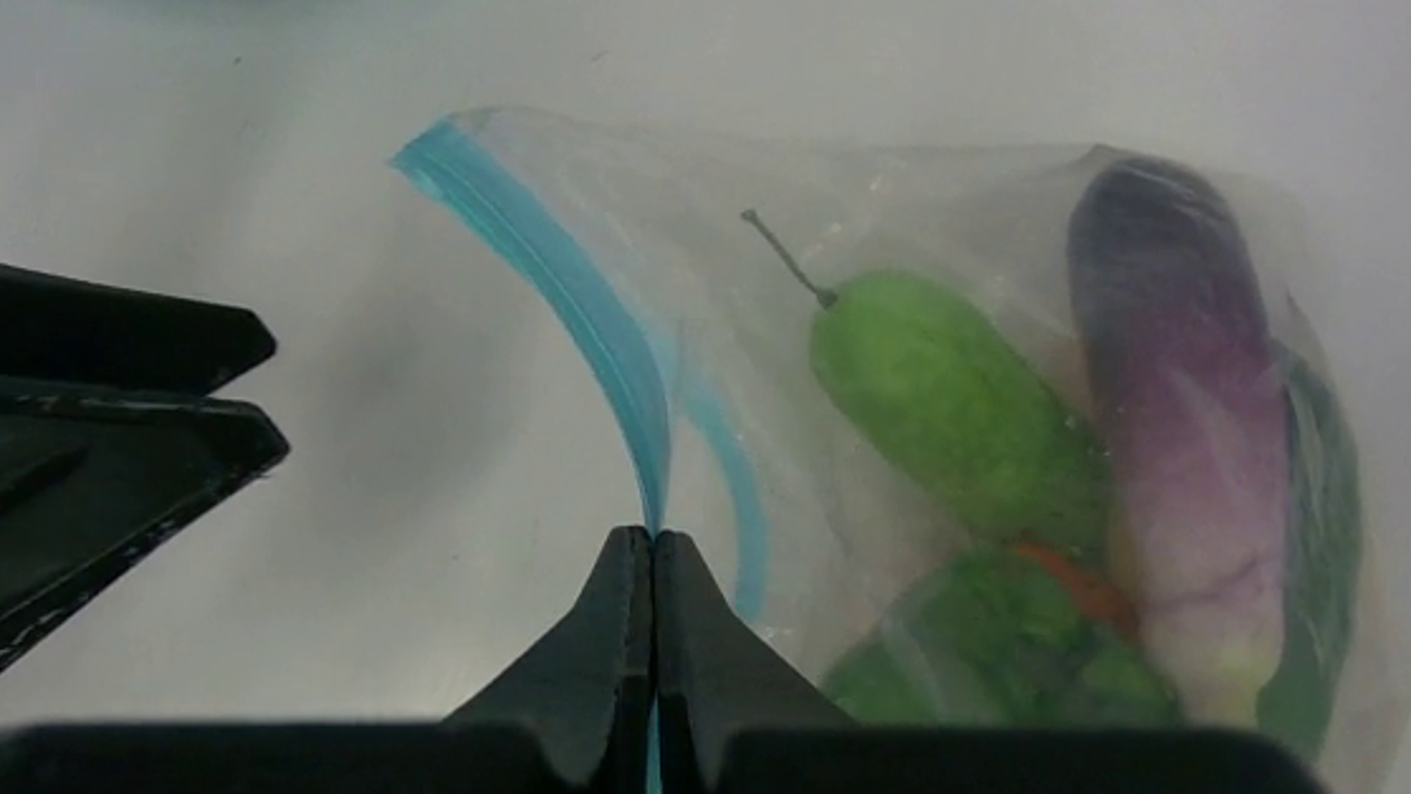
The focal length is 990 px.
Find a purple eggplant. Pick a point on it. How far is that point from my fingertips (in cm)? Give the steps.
Where the fingertips would meet: pixel (653, 554), depth ≈ 14.9 cm
Purple eggplant: pixel (1169, 312), depth ≈ 33.1 cm
Forward = object depth − fingertip depth = 33.1 − 14.9 = 18.2 cm
Right of the fingertips ≈ 17.1 cm
Down from the fingertips ≈ -5.7 cm
Straight-line distance = √(forward² + right² + down²) = √(18.2² + 17.1² + (-5.7)²) = 25.6 cm
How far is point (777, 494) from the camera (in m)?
0.345
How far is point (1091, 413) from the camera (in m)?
0.327
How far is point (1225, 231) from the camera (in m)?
0.336
